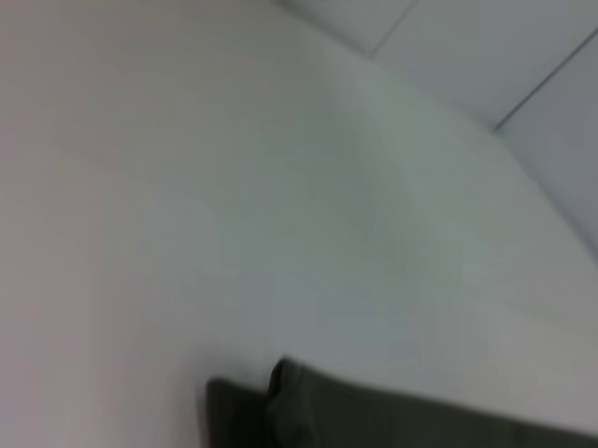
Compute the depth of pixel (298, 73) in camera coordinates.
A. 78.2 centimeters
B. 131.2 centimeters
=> A
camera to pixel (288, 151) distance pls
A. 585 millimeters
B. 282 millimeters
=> A
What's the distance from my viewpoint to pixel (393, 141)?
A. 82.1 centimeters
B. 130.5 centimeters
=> A
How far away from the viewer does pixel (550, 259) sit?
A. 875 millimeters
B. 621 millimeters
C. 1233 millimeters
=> A
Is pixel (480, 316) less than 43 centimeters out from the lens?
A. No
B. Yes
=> A
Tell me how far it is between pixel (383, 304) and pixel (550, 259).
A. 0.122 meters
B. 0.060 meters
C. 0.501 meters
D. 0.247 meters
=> C
